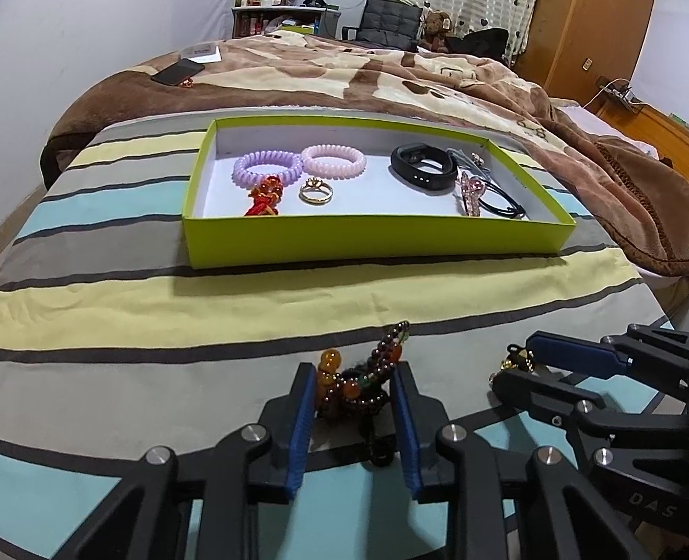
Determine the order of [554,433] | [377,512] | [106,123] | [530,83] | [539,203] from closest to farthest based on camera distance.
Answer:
[377,512] → [554,433] → [539,203] → [106,123] → [530,83]

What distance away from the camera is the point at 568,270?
21.5 cm

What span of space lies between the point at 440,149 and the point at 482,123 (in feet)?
1.761

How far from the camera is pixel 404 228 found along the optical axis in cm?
17.2

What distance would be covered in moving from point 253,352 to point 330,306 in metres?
0.044

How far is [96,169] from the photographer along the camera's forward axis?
0.723ft

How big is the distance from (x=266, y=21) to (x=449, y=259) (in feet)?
8.830

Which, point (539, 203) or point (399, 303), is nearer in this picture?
point (399, 303)

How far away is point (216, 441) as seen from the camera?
0.349ft

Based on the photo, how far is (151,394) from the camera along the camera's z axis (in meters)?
0.112

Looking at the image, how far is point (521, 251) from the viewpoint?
21.4 centimetres

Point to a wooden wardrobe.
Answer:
(590, 8)

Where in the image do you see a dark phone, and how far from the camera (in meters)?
(179, 72), 0.606 meters

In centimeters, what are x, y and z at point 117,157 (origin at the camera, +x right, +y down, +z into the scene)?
(-21.9, -11.9, 23.7)

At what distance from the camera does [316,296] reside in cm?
16.1

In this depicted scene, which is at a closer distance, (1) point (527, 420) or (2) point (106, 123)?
(1) point (527, 420)

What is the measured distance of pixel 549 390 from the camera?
112 millimetres

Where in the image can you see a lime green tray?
(376, 238)

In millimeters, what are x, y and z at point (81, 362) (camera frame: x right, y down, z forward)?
(-126, 38, 112)

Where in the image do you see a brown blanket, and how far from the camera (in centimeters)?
[356,71], 75.3 centimeters

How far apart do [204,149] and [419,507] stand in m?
0.243
